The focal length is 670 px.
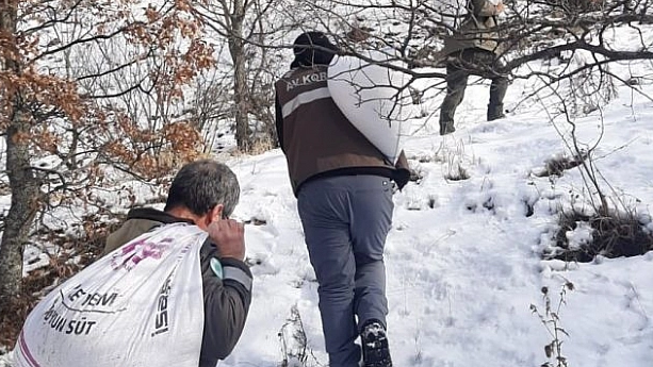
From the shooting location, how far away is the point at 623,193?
4.28 metres

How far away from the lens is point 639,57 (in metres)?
2.52

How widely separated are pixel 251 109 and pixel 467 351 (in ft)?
20.7

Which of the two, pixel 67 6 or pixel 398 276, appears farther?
pixel 67 6

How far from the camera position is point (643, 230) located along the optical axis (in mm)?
3938

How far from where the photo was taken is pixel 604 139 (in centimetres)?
520

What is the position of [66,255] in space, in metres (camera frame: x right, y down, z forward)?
(-2.13, 0.59, 5.53)

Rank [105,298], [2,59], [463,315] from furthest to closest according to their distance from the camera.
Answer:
[2,59], [463,315], [105,298]

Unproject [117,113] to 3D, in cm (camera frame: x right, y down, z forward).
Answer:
(-160, -54, 519)

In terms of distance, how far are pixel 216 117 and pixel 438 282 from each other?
5.77 m

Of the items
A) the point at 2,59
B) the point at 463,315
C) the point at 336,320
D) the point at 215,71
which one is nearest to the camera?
the point at 336,320

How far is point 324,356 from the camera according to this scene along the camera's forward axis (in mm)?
3799

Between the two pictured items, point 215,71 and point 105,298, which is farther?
point 215,71

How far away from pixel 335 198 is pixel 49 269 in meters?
3.42

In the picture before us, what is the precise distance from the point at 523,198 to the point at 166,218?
3.11m

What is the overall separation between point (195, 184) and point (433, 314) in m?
2.12

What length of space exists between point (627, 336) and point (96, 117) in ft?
12.4

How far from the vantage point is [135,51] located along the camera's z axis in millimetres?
6341

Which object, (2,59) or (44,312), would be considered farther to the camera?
(2,59)

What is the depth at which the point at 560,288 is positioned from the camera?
146 inches

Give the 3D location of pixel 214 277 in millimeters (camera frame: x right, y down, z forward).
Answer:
(-338, 284, 2040)

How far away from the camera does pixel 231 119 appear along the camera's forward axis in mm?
10687

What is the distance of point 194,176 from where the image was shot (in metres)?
2.21
